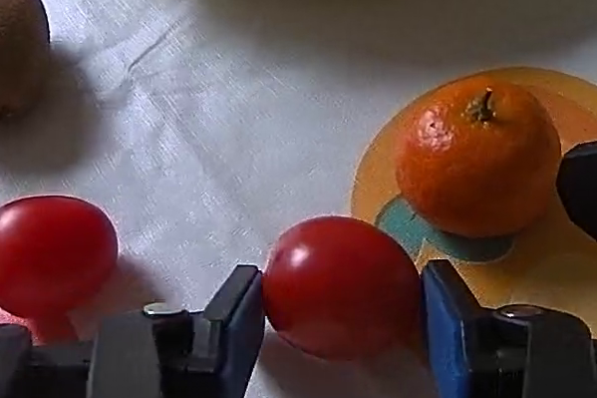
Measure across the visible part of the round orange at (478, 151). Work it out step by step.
Actual size ≈ 3.7 cm
Edges: (463, 235), (493, 78)
Apparent size = √((493 - 463)² + (235 - 78)²) = 160 px
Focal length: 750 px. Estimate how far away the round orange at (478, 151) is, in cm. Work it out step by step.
Distance = focal length · actual size / apparent size = 750 · 3.7 / 160 = 17.3 cm
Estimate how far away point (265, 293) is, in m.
0.144
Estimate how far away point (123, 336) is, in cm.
9.6
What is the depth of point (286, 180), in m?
0.196
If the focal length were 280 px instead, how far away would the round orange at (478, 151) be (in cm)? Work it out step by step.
Distance = focal length · actual size / apparent size = 280 · 3.7 / 160 = 6.5 cm
